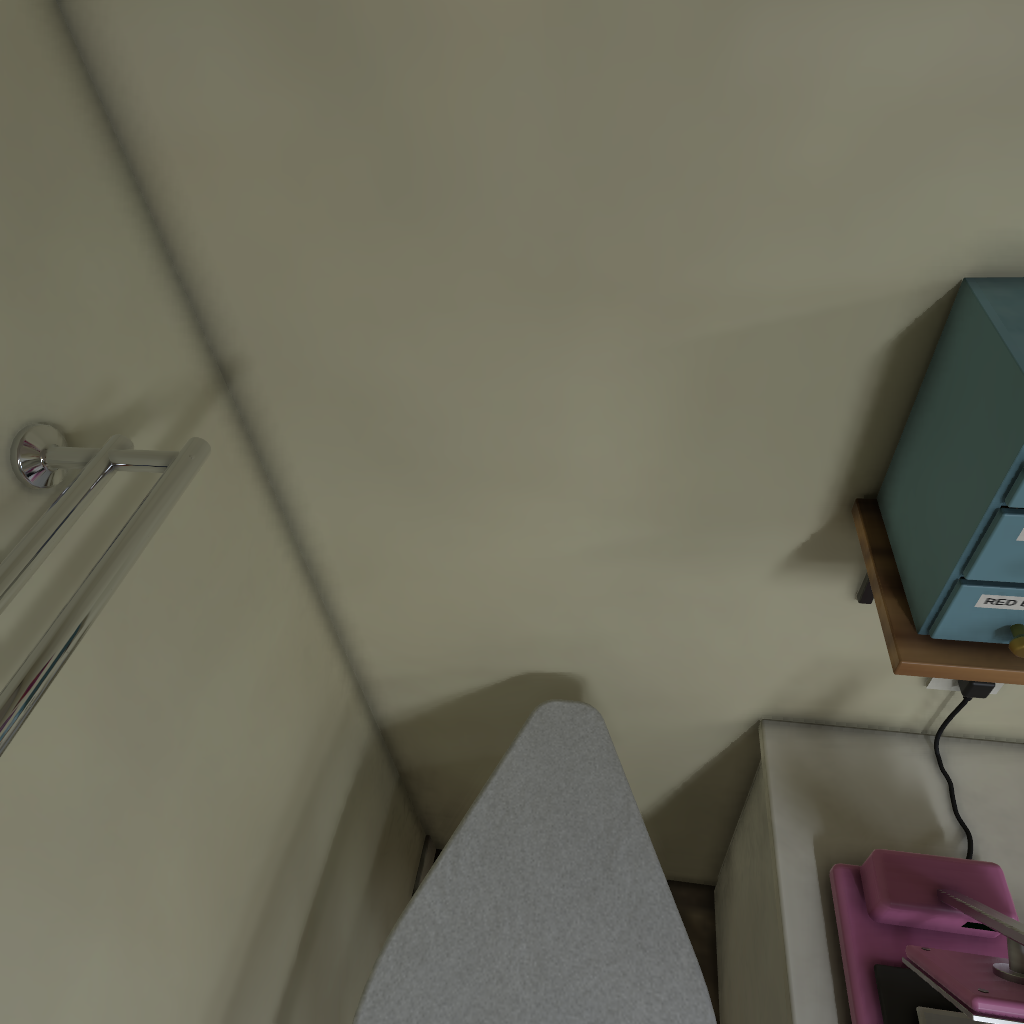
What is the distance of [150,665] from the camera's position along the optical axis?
0.65 metres

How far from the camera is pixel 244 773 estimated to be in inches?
32.35

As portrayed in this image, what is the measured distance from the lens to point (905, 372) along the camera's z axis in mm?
617

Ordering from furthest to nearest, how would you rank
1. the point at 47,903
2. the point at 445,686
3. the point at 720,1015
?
the point at 720,1015 → the point at 445,686 → the point at 47,903

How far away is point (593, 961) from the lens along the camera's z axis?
745 mm

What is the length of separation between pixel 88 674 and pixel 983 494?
705 millimetres

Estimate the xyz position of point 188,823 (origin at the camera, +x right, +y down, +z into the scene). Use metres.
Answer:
(-0.332, 0.320, 0.718)

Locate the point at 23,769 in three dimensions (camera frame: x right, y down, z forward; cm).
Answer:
(-36.0, 19.0, 51.5)

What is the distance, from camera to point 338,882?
1122 mm

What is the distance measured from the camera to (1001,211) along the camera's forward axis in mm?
514

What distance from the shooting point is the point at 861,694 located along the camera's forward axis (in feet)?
3.19

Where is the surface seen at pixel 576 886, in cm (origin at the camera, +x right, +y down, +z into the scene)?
(7.4, 42.7, 79.8)

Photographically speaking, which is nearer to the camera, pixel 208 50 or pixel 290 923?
pixel 208 50

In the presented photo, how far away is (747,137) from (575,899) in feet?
2.52

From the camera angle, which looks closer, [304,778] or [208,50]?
[208,50]

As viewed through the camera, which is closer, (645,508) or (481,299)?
(481,299)

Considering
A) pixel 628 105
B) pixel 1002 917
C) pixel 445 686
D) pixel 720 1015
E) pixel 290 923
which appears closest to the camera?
pixel 628 105

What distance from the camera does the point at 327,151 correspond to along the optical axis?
1.827ft

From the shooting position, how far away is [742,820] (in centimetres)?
127.0

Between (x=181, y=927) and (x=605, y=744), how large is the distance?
51.6cm

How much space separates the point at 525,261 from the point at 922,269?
1.038 feet

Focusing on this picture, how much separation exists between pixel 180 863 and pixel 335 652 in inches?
15.34

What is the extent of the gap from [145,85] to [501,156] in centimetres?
28.2
